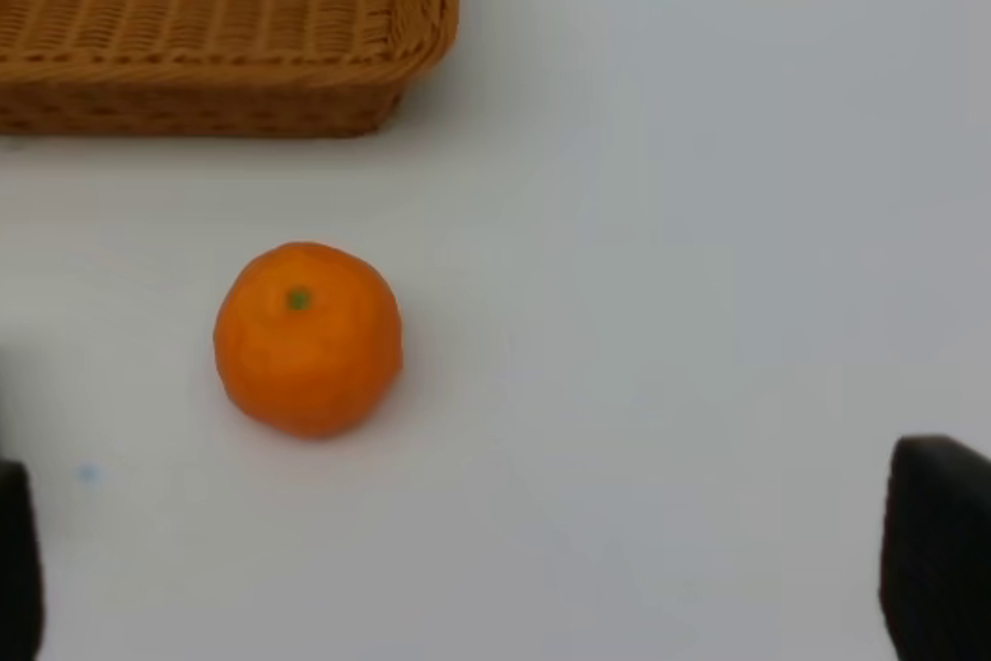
Q1. how far ahead of the gripper tips is the tangerine along its axis
A1. The tangerine is 25.9 centimetres ahead.

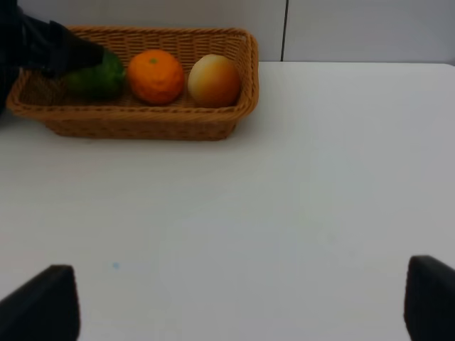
Q2. how far ahead of the gripper tips is the tan basket @ (143, 121) along its axis
A2. The tan basket @ (143, 121) is 38.7 centimetres ahead.

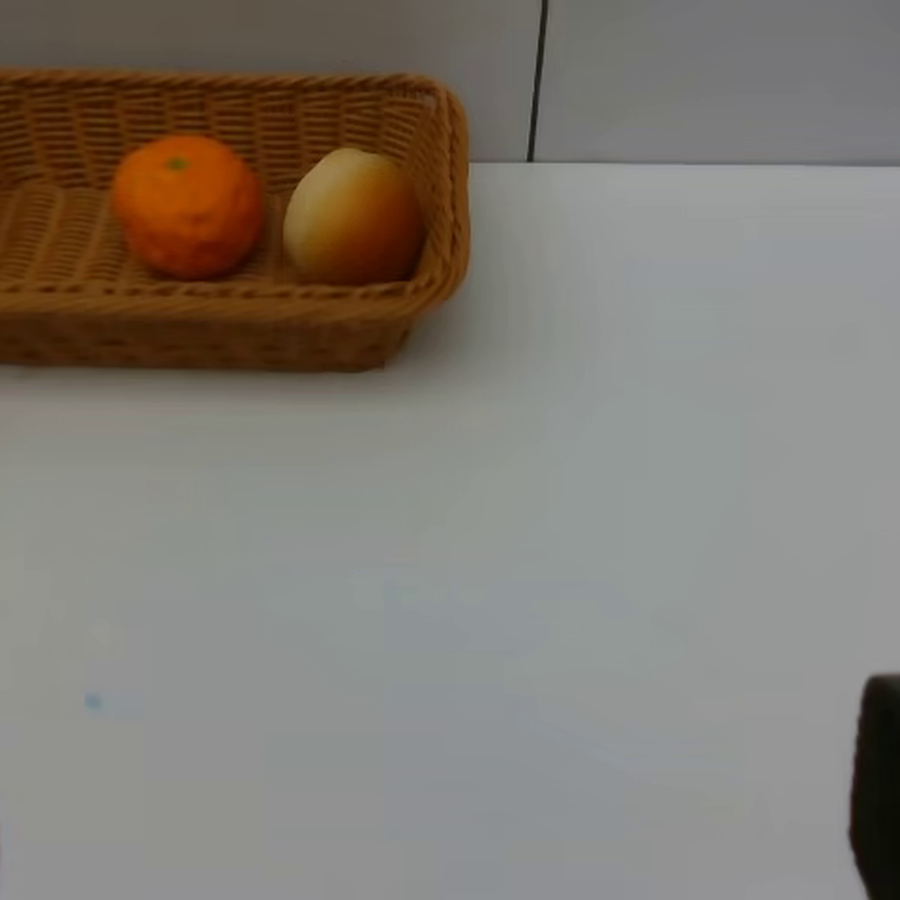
Q3. how far ahead of the gripper tips is the apple along its axis
A3. The apple is 42.9 centimetres ahead.

